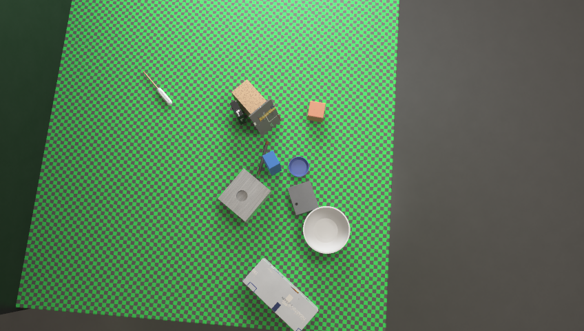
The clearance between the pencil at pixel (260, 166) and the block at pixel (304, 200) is 7.7 cm.
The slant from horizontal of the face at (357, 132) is 0°.
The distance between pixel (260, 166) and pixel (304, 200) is 13.8 cm.
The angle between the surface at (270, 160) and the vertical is 90°.
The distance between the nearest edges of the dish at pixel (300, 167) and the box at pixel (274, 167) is 1.8 cm.
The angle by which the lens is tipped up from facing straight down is 11°.
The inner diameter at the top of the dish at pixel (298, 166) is 4.8 cm.
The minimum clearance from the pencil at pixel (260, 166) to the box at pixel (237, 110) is 7.0 cm.
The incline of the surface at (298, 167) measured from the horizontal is 0°.
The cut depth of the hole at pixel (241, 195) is 1.3 cm.
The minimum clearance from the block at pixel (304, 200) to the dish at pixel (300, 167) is 1.8 cm.
